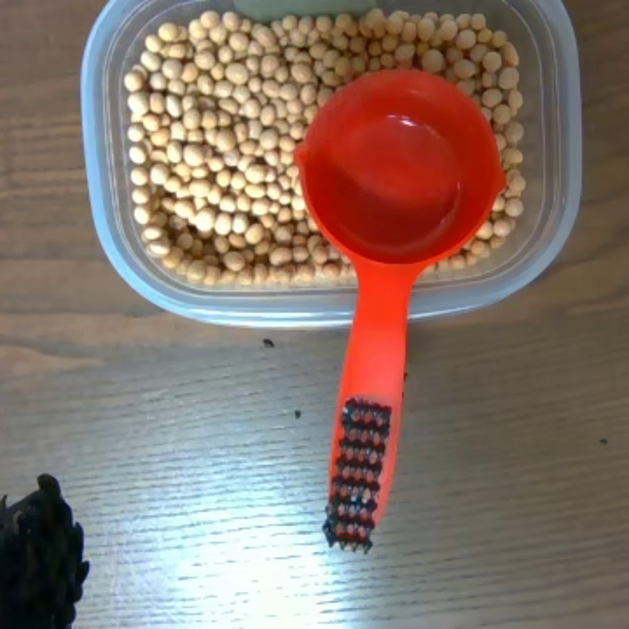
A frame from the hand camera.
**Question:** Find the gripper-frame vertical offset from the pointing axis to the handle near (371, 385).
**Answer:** down by 2.7 cm

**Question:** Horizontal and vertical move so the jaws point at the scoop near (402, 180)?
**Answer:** right by 2.2 cm / up by 3.1 cm

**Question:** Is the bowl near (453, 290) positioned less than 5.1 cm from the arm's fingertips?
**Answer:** no

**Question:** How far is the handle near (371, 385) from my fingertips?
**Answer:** 9.1 cm

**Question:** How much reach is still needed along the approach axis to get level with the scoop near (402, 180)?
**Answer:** 12.3 cm

